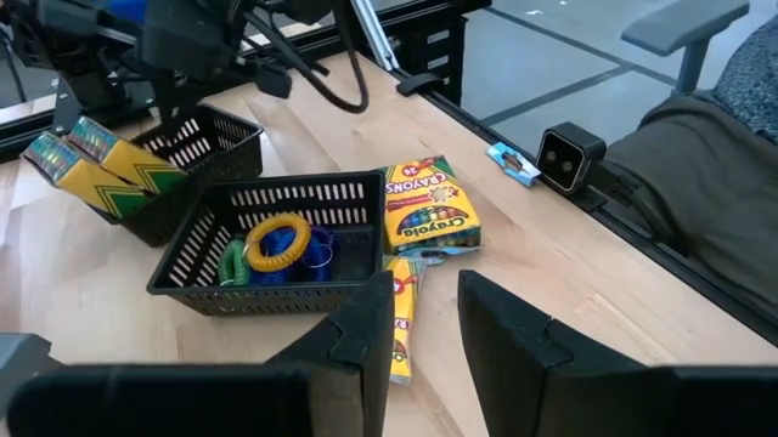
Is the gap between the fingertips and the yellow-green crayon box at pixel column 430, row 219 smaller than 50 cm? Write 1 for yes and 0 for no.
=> 1
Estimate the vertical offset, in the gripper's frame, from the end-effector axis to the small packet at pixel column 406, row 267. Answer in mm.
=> down by 76 mm
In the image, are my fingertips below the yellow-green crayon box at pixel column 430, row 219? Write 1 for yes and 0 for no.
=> 1
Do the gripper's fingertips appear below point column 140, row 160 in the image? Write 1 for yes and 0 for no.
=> 1
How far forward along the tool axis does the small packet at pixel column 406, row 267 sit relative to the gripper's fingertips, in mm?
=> ~166 mm
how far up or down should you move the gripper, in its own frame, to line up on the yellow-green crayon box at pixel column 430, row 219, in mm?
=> down by 51 mm
